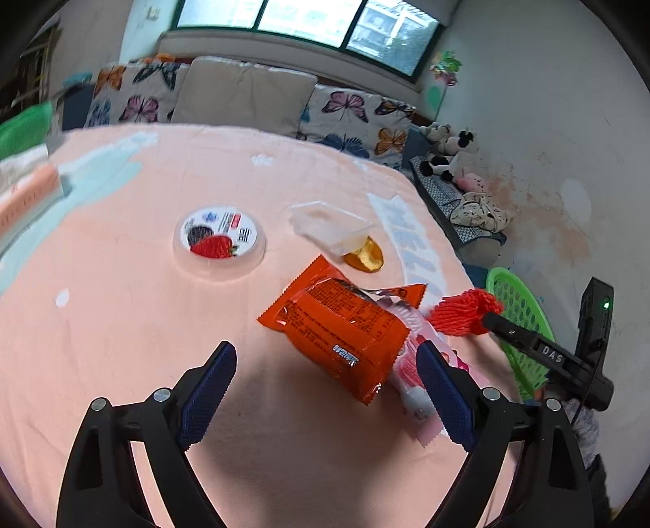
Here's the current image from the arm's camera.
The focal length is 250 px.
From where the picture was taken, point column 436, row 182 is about 45.4 inches away.
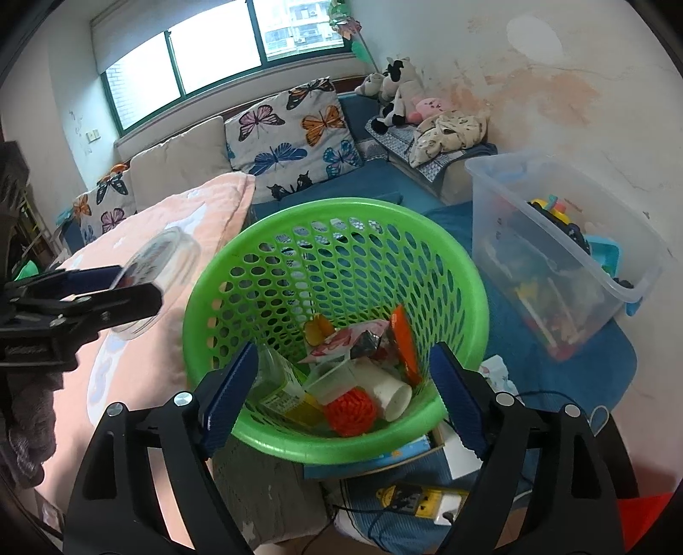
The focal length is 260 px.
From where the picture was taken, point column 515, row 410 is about 2.5 inches away.
